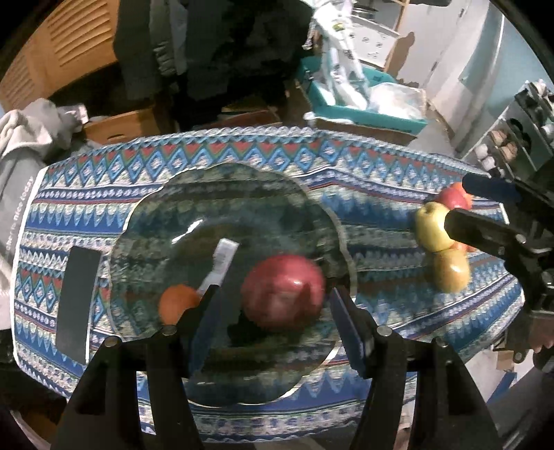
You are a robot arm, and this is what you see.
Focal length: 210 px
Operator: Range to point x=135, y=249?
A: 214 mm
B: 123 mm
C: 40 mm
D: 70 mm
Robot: A
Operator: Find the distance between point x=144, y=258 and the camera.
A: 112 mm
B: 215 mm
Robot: B
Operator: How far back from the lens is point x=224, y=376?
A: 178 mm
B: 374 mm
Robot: A
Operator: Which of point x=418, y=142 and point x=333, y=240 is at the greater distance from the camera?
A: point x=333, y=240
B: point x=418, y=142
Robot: B
